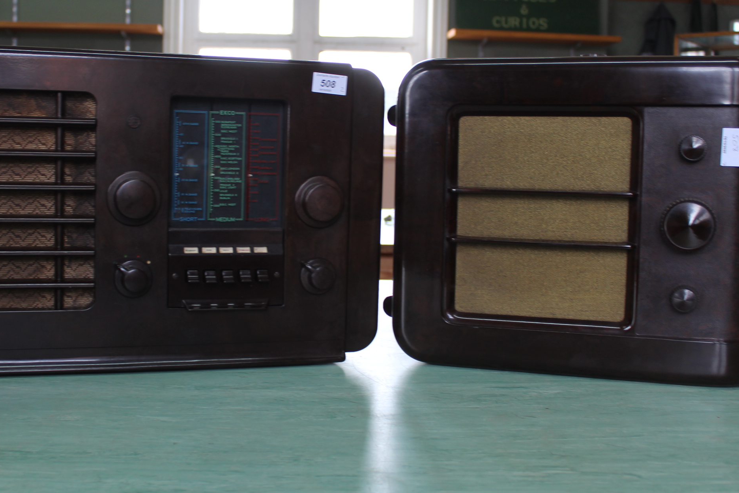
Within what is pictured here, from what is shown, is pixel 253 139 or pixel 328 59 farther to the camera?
pixel 328 59

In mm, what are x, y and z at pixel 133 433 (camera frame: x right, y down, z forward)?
(-154, 122, 442)

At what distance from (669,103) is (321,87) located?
0.29 meters

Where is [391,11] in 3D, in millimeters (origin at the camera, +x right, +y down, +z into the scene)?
(136, -1437, 4154)

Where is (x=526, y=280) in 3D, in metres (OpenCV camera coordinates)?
(0.14, 0.03, 0.63)

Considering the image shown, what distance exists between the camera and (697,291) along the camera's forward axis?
59 centimetres

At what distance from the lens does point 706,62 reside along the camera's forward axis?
57cm

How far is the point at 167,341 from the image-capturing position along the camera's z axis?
0.59 m

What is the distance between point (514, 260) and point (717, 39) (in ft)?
10.6

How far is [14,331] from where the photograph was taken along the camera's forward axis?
55cm

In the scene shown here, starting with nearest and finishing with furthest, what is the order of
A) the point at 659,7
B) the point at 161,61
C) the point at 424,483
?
the point at 424,483 < the point at 161,61 < the point at 659,7

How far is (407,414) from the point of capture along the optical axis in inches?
19.9

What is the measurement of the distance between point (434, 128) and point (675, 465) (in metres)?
0.33

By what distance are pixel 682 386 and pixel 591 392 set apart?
9 centimetres

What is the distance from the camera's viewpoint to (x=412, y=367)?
0.64m

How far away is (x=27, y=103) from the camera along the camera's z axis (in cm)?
55

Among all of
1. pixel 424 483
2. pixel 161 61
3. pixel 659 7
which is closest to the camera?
pixel 424 483

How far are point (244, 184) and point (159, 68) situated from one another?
0.12m

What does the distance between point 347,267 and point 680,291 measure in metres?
0.28

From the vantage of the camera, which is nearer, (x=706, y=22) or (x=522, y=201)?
(x=522, y=201)

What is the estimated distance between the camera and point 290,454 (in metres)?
0.42

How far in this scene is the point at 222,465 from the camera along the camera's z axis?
0.40 meters
